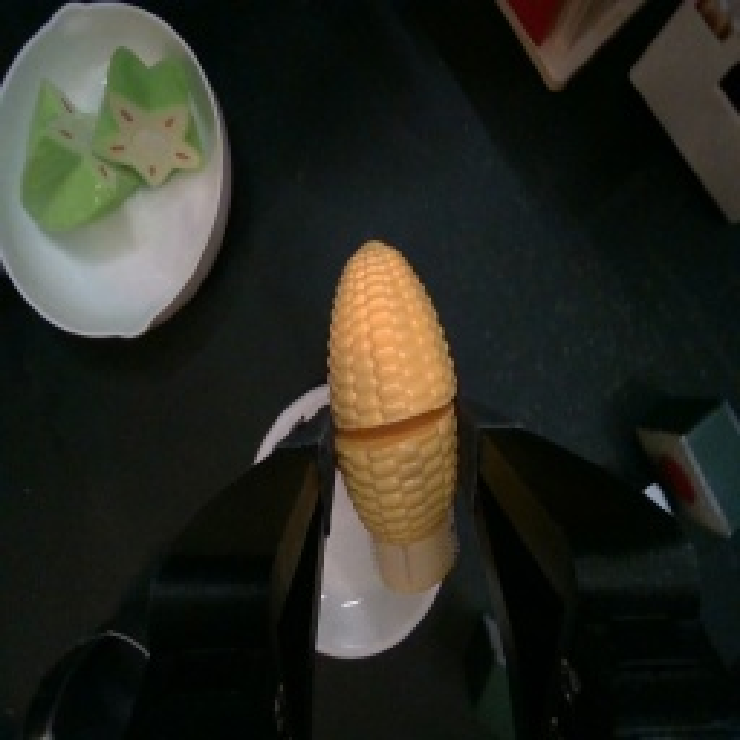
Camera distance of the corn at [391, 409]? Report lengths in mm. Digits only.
115
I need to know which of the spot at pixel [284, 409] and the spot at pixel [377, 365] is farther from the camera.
spot at pixel [284, 409]
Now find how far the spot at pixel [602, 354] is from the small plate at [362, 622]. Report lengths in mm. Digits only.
148
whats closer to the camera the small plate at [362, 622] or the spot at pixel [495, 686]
spot at pixel [495, 686]
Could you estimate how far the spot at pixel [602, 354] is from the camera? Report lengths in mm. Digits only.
215
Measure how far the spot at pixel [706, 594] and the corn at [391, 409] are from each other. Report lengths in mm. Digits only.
187
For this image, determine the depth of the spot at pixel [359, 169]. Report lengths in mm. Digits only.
222
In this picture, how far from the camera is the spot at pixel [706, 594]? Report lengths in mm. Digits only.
205
